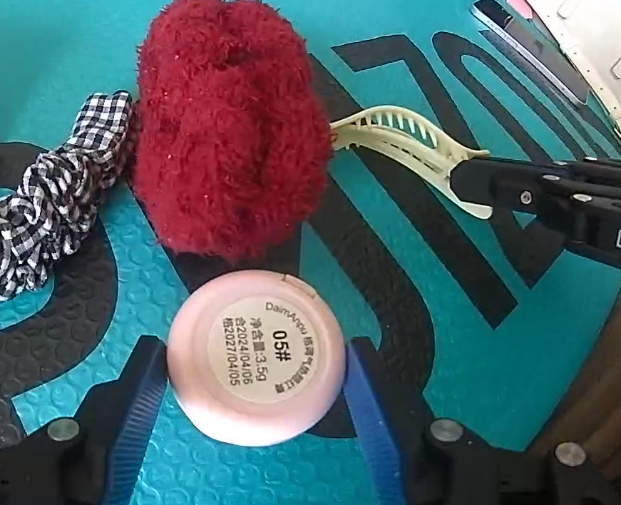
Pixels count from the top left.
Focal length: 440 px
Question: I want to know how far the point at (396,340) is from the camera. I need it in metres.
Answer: The point at (396,340) sits about 0.167 m away.

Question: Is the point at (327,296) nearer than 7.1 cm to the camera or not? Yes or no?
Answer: No.

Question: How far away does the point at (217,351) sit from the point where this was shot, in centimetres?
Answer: Close to 11.0 cm.

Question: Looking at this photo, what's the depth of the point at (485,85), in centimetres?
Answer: Maybe 28.9 cm.

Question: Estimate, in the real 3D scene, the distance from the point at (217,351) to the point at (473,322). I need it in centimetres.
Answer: About 12.1 cm, straight-line.

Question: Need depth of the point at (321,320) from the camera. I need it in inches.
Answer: It's roughly 4.7 in from the lens.

